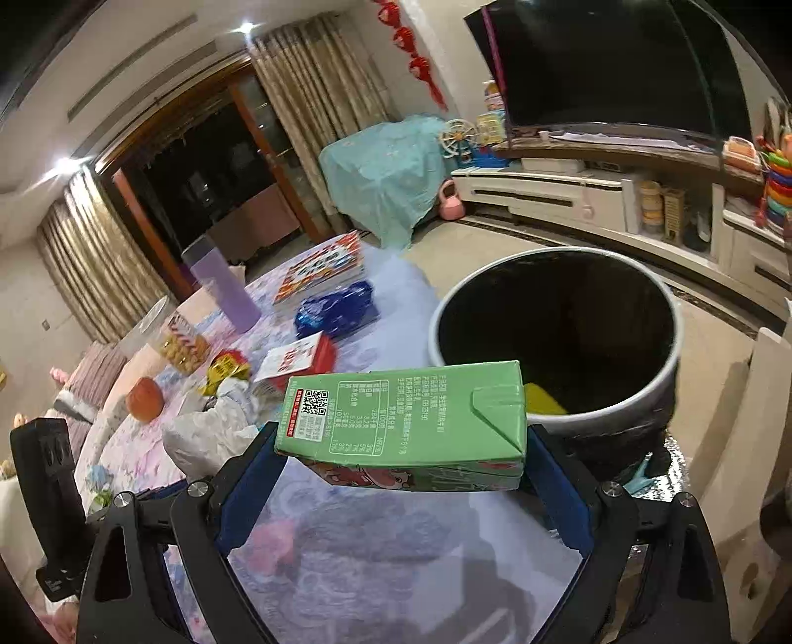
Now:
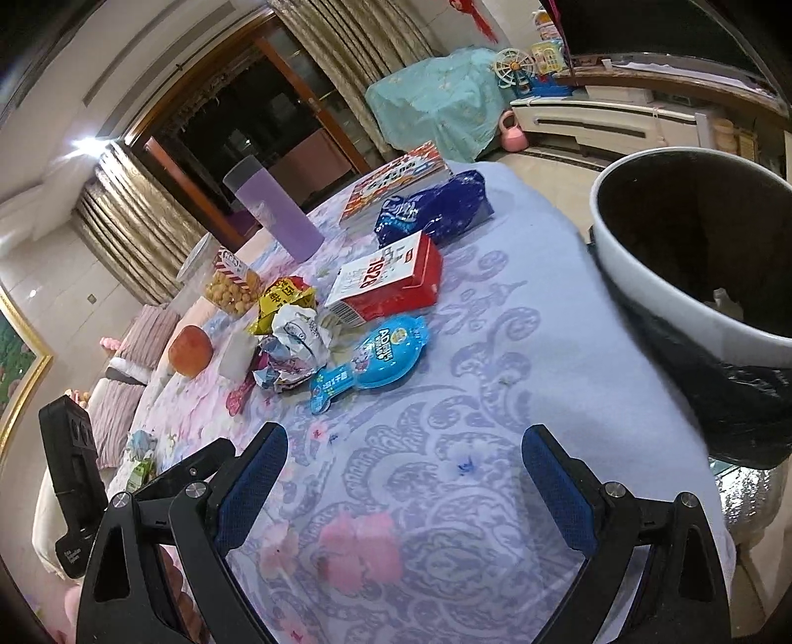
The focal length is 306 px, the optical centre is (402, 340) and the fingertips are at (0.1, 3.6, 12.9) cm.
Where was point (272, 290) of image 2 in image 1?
[217, 362]
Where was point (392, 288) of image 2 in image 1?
[298, 374]
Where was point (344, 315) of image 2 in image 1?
[267, 388]
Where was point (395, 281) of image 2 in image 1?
[299, 369]
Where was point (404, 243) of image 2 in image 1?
[310, 340]
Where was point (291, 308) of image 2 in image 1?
[231, 380]
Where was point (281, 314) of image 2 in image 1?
[224, 384]
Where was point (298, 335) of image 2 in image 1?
[235, 402]
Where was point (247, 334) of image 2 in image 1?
[197, 395]
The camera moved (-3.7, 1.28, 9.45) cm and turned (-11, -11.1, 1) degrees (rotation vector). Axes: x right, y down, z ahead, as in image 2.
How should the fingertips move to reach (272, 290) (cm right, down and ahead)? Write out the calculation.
Same point in image 1: (217, 362)
Lens distortion: too large to triangulate
Depth ~ 27.1 cm
Right of the camera ~ -12.4 cm
Down from the camera ~ -4.9 cm
From the fingertips = (right, down, depth) - fingertips = (-12.4, -4.9, 27.1) - (0.1, 3.6, 12.9) = (-12.5, -8.5, 14.2) cm
Would closing now pinch that exact spot? no
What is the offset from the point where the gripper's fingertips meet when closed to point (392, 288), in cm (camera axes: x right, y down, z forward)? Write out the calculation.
Same point in image 1: (298, 374)
Lens distortion: too large to triangulate
Depth ~ 20.2 cm
Right of the camera = (x - centre x) * depth / focal length = (392 - 402) * 20.2 / 306 = -0.7 cm
Down from the camera = (y - centre y) * depth / focal length = (288 - 340) * 20.2 / 306 = -3.4 cm
From the fingertips = (right, down, depth) - fingertips = (-0.7, -3.4, 20.2) - (0.1, 3.6, 12.9) = (-0.8, -7.0, 7.3) cm
Would closing now pinch that exact spot? no
